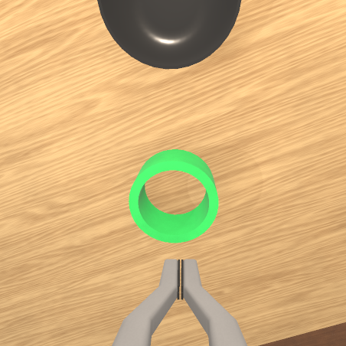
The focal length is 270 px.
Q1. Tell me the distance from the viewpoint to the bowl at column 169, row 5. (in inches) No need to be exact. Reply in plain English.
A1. The bowl at column 169, row 5 sits 11 inches from the camera.

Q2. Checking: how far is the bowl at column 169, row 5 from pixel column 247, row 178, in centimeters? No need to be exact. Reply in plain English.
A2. The vector from the bowl at column 169, row 5 to pixel column 247, row 178 has a length of 21 centimeters.

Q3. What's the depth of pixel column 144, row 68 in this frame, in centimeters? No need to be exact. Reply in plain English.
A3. In this image, the depth of pixel column 144, row 68 is roughly 30 centimeters.

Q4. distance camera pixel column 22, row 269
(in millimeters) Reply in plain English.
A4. From the lens, pixel column 22, row 269 is about 392 millimeters away.

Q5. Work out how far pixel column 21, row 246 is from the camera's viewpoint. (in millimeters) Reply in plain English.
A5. Seen from the camera, pixel column 21, row 246 lies at a depth of 380 millimeters.

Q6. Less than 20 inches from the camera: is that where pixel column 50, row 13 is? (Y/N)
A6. Y.

